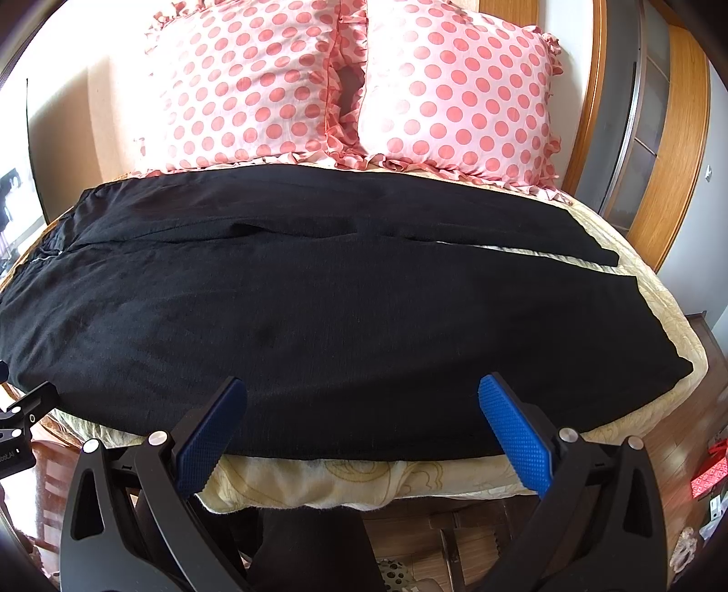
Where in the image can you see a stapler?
Not visible.

